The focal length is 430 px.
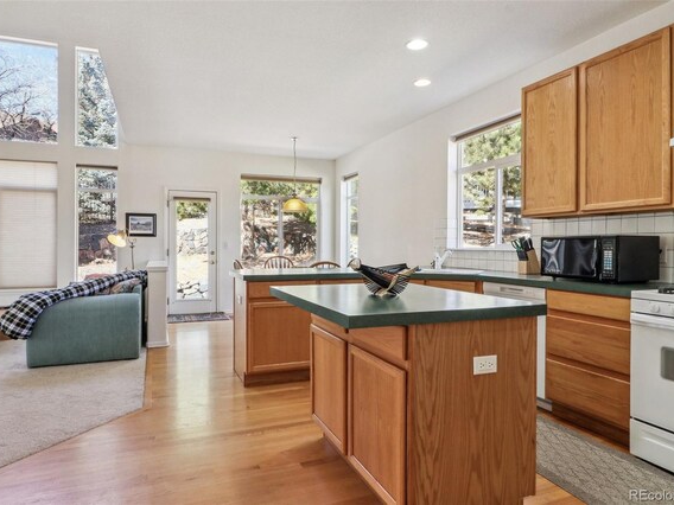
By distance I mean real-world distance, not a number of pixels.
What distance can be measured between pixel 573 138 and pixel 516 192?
44.1 inches

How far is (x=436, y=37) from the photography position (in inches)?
125

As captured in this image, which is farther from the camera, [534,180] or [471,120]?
[471,120]

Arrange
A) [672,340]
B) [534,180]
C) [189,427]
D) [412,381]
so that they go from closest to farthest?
[412,381] → [672,340] → [189,427] → [534,180]

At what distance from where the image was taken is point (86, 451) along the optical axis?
2.30 meters

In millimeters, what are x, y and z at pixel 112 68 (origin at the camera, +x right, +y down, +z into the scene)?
(-1984, -1628, 3742)

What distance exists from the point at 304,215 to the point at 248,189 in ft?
3.57

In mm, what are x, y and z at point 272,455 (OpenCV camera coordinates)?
(-343, 1074, 2262)

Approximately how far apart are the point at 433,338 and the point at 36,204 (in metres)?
6.82

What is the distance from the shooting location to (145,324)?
16.2ft

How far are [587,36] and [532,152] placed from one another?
90cm

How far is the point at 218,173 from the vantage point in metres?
7.09

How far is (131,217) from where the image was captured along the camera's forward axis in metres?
6.59

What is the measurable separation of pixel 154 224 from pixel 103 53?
359cm

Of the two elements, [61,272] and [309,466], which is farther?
[61,272]

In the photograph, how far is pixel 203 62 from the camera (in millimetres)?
3593

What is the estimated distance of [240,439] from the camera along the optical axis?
247 cm

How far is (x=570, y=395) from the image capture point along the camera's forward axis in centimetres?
271

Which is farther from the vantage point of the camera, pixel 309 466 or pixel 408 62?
pixel 408 62

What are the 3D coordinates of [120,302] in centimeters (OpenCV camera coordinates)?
(-206, 48, 404)

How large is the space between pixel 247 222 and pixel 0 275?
367 cm

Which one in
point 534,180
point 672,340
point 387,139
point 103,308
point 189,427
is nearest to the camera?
point 672,340

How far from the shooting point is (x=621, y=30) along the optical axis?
10.0 feet
